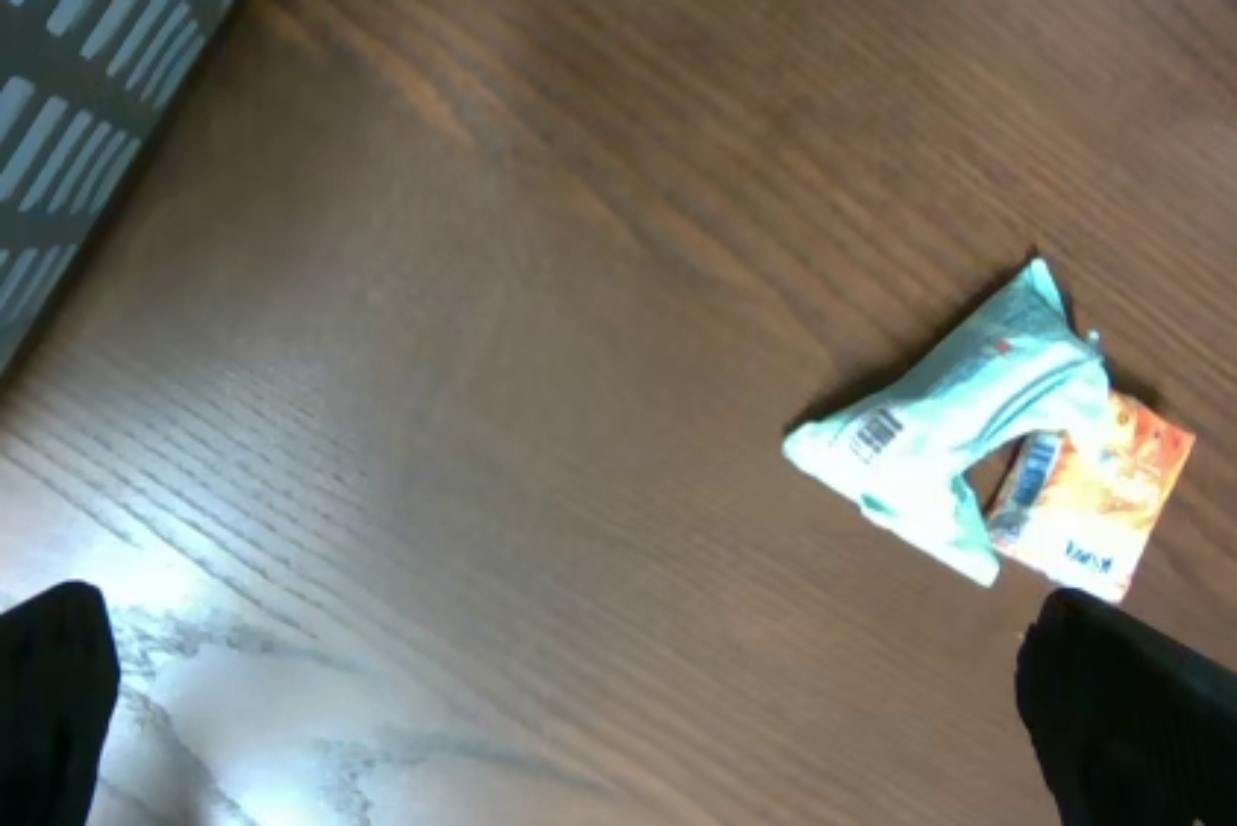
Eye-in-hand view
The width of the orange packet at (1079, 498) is 5.7 cm.
